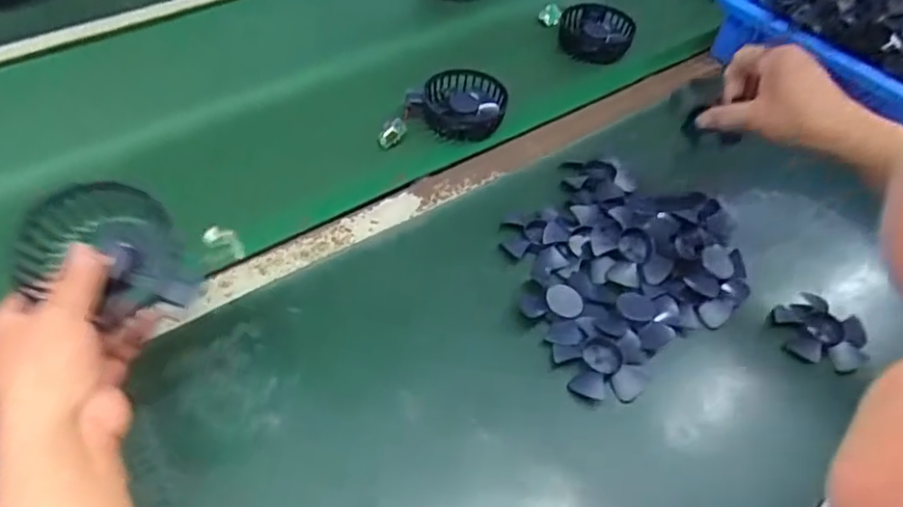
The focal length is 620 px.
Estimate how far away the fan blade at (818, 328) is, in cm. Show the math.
Edges: (772, 308), (867, 359)
Physical span ≈ 8.8 cm
Apparent span = sqrt((867 - 772)^2 + (359 - 308)^2) = 108 px
Depth = focal length * physical span / apparent span = 620 * 8.8 / 108 = 50.5 cm
